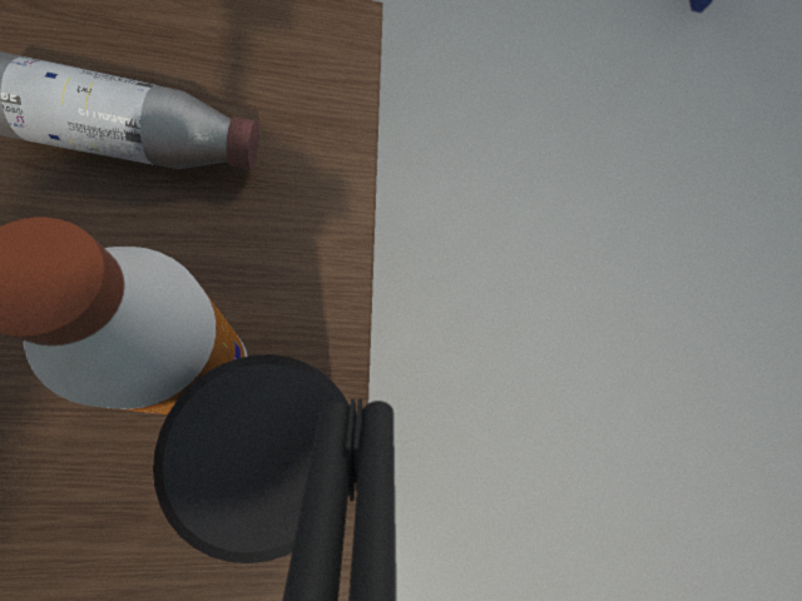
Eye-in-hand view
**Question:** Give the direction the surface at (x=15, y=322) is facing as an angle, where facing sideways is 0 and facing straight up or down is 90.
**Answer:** roughly 90°

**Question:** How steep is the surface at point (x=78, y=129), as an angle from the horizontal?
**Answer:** roughly 60°

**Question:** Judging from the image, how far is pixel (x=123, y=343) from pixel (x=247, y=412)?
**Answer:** roughly 0.043 meters

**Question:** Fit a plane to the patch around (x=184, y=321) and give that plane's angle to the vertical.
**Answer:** roughly 25°

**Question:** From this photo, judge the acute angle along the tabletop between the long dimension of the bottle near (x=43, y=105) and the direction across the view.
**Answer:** roughly 6°

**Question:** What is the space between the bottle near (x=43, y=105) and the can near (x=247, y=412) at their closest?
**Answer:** roughly 0.136 meters

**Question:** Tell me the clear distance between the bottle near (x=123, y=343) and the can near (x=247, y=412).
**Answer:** roughly 0.005 meters

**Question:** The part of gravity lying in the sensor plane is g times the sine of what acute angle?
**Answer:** roughly 20°

